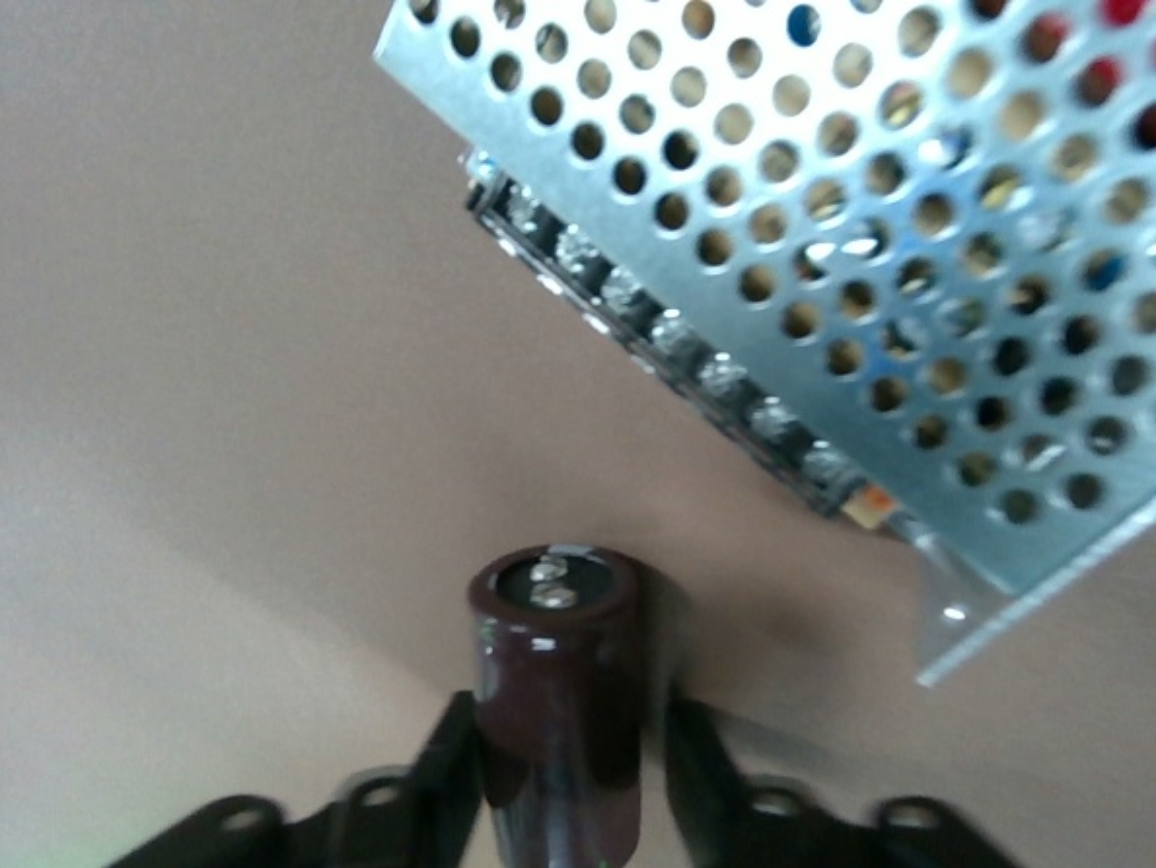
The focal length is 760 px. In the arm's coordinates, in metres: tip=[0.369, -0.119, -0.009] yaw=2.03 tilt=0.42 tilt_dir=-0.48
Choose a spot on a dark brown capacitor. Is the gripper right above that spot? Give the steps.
Dark brown capacitor: pixel (557, 719)
Where the gripper would land: (581, 760)
Gap right in the picture ≈ 0.007 m (measured in the arm's xy plane; from this camera angle, the point appears left of the landing spot)
Gap up in the picture ≈ 0.031 m
Picture right, in the arm's axes = (cos(yaw), sin(yaw)) = (cos(2.03), sin(2.03)) = (-0.443, 0.896)
Picture up, in the arm's axes = (-sin(yaw), cos(yaw)) = (-0.896, -0.443)
Move = gap right × picture right + gap up × picture up = 0.007 × (-0.443, 0.896) + 0.031 × (-0.896, -0.443) = (-0.031, -0.007) m
New position = tip + move = (0.369, -0.119) + (-0.031, -0.007) = (0.338, -0.126) m
Length of the move = √((-0.031)² + (-0.007)²) = 0.032 m
Lined up (within 0.02 m)? 0.032 ≥ 0.02, so no
